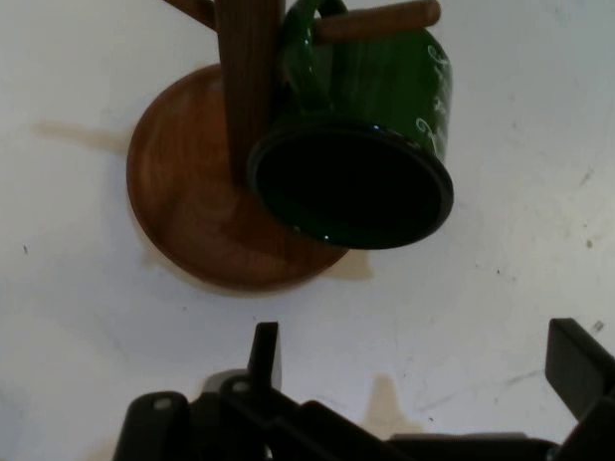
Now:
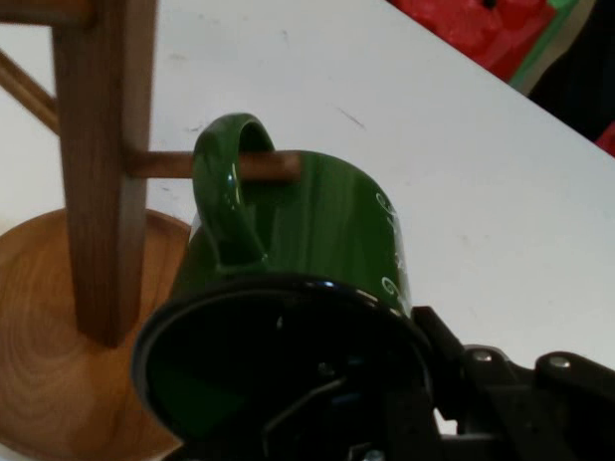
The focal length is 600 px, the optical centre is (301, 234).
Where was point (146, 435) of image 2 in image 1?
[313, 251]
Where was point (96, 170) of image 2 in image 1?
[242, 39]
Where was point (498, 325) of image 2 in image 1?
[602, 89]
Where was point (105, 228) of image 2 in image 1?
[254, 88]
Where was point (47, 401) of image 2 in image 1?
[228, 242]
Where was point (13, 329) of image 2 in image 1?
[181, 191]
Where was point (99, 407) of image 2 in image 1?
[269, 238]
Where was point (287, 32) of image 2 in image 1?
out of view
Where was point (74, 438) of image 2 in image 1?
[258, 264]
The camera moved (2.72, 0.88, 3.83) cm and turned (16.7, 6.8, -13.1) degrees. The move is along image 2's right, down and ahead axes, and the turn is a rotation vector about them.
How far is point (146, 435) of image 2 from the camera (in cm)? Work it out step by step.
Match in image 1: (313, 251)
Lens distortion: small
Without the rotation = (313, 251) rotated by (-16.7, -6.8, 13.1) degrees = (215, 426)
Parallax in x = 215 - 146 = 69 px
Pixels from centre = 215 - 301 = -86 px
Depth = (focal length * move right - pixels from centre * move ahead) / parallax = (600 * 2.72 - (-86) * 3.83) / 69 = (1632 - (-329.38)) / 69 = 1961.38 / 69 = 28.4 cm
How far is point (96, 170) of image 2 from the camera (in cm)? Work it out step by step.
Match in image 1: (242, 39)
Lens distortion: small
Without the rotation = (242, 39) rotated by (-16.7, -6.8, 13.1) degrees = (199, 202)
Parallax in x = 199 - 96 = 103 px
Pixels from centre = 199 - 301 = -102 px
Depth = (focal length * move right - pixels from centre * move ahead) / parallax = (600 * 2.72 - (-102) * 3.83) / 103 = (1632 - (-390.66)) / 103 = 2022.66 / 103 = 19.6 cm
